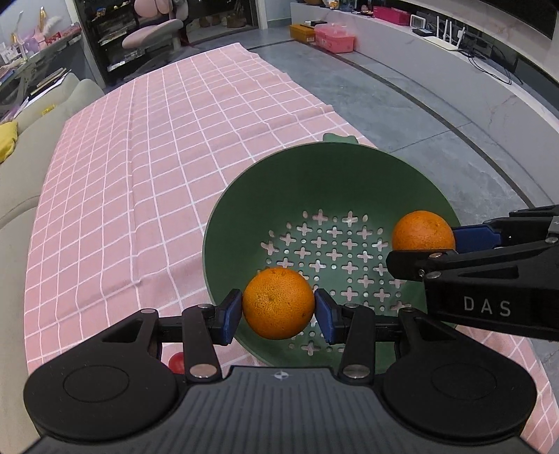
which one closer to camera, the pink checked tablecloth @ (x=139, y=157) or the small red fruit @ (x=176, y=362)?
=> the small red fruit
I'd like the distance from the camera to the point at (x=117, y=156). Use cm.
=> 38.4 cm
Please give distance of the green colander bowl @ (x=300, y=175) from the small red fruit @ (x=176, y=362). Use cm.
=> 20.1 cm
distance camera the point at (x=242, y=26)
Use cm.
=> 232.0 cm
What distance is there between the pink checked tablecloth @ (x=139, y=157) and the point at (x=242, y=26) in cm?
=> 301.5 cm
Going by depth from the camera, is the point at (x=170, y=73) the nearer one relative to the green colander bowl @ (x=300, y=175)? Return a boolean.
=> false
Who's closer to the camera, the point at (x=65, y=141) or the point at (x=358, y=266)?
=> the point at (x=358, y=266)
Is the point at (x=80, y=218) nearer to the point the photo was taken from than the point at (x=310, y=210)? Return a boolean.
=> false
